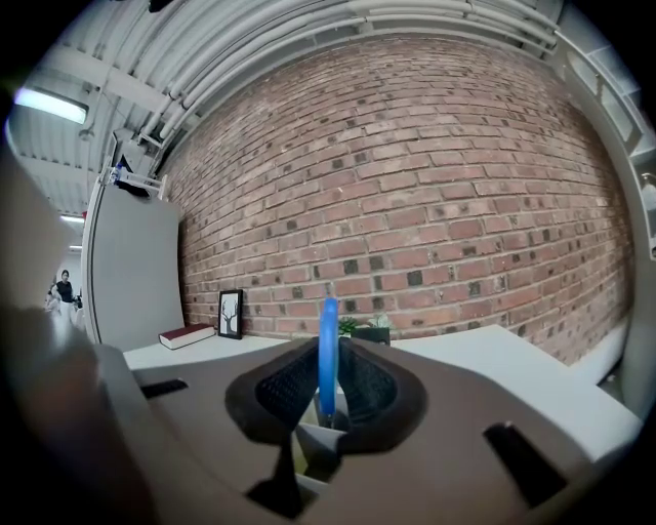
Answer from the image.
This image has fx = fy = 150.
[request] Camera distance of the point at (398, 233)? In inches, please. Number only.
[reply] 16.6
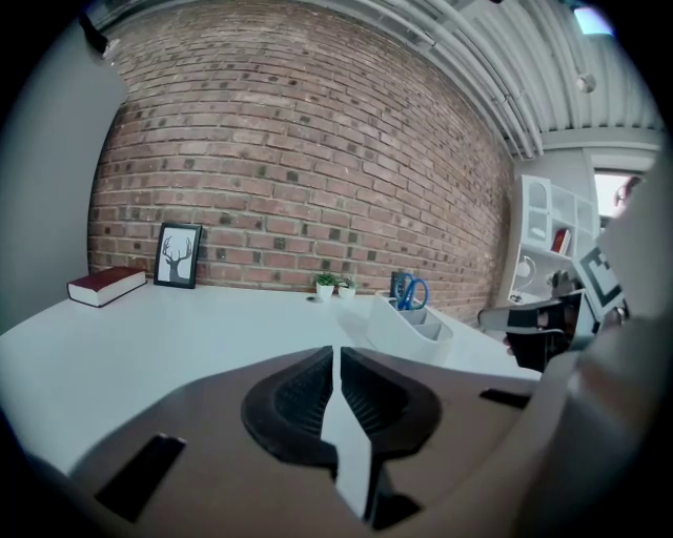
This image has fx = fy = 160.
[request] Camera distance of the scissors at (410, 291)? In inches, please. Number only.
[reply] 11.5
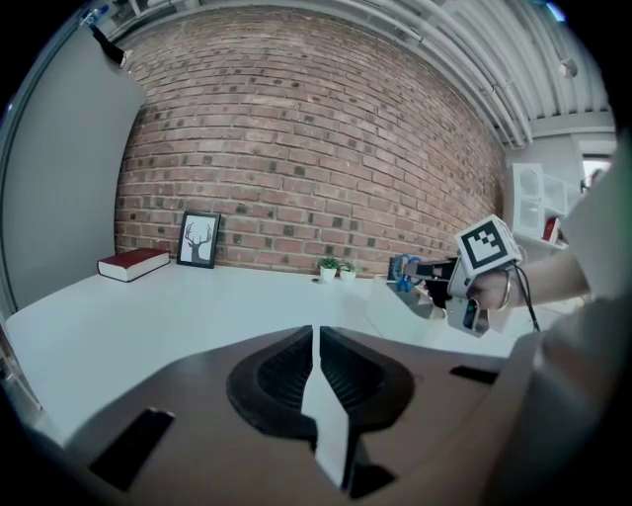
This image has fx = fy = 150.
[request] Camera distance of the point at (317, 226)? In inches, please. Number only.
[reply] 23.5
